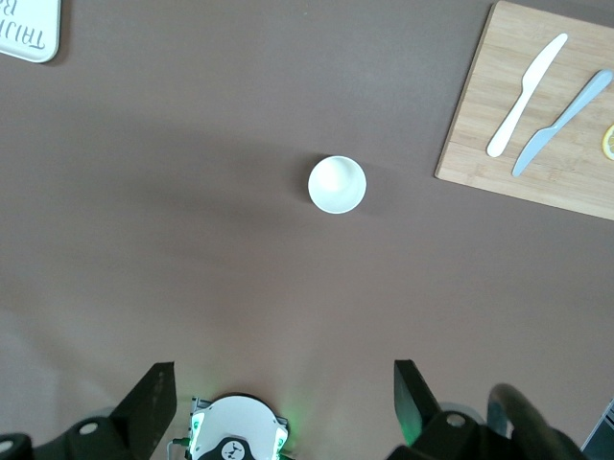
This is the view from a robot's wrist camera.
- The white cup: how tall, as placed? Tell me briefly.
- I'd say 6.0 centimetres.
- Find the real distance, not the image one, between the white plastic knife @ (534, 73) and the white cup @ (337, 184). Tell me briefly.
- The distance is about 30.9 centimetres.
